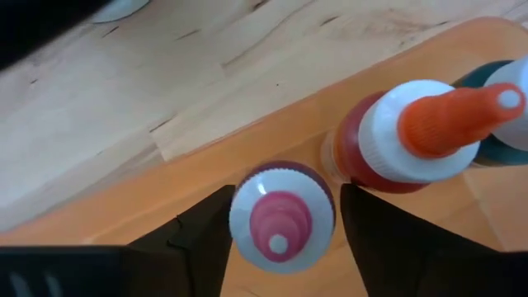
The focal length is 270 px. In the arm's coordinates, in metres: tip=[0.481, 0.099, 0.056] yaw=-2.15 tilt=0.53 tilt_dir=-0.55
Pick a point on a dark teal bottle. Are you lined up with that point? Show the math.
Dark teal bottle: at (493, 151)
Where the gripper would land: (290, 197)
Offset right in the picture ≈ 0.061 m
Offset up in the picture ≈ 0.013 m
Picture right, in the arm's axes = (cos(yaw), sin(yaw)) = (cos(-2.15), sin(-2.15)) = (-0.547, -0.837)
Picture up, in the arm's axes = (-sin(yaw), cos(yaw)) = (0.837, -0.547)
Move = offset right × picture right + offset up × picture up = 0.061 × (-0.547, -0.837) + 0.013 × (0.837, -0.547) = (-0.022, -0.058) m
Goal = tip + move = (0.481, 0.099) + (-0.022, -0.058) = (0.459, 0.041) m
Length of the move = √((-0.022)² + (-0.058)²) = 0.062 m
Lined up (within 0.02 m)? 0.062 ≥ 0.02, so no
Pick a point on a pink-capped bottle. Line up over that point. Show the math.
Pink-capped bottle: at (281, 219)
Where the gripper would land: (290, 197)
Offset right in the picture ≈ -0.005 m
Offset up in the picture ≈ -0.006 m
Picture right, in the arm's axes = (cos(yaw), sin(yaw)) = (cos(-2.15), sin(-2.15)) = (-0.547, -0.837)
Picture up, in the arm's axes = (-sin(yaw), cos(yaw)) = (0.837, -0.547)
Move = offset right × picture right + offset up × picture up = -0.005 × (-0.547, -0.837) + (-0.006) × (0.837, -0.547) = (-0.002, 0.007) m
Goal = tip + move = (0.481, 0.099) + (-0.002, 0.007) = (0.479, 0.106) m
Length of the move = √((-0.002)² + 0.007²) = 0.007 m
Already lined up (within 0.02 m)? 0.007 < 0.02, so yes
